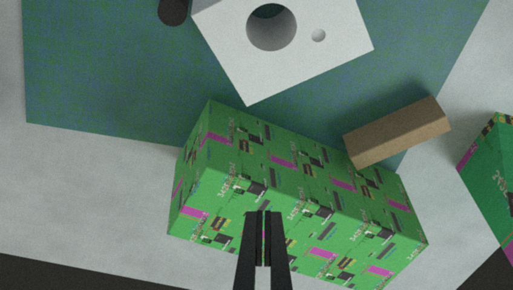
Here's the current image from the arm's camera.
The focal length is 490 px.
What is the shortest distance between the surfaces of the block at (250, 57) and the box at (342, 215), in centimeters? 3.7 centimeters
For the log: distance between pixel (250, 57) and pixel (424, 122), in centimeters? 16.9 centimeters
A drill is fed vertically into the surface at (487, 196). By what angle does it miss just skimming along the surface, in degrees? 0°
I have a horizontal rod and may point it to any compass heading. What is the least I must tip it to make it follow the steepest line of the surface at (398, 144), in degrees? 0°
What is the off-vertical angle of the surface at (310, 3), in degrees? 90°
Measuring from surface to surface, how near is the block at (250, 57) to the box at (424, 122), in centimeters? 10.1 centimeters
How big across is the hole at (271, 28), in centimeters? 3.4 centimeters
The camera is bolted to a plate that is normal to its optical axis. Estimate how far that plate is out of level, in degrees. 38°
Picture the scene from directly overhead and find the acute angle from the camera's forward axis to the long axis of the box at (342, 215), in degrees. 59°
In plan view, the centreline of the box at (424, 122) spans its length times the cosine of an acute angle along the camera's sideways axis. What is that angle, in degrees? 29°
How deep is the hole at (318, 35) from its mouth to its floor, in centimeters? 0.3 centimeters
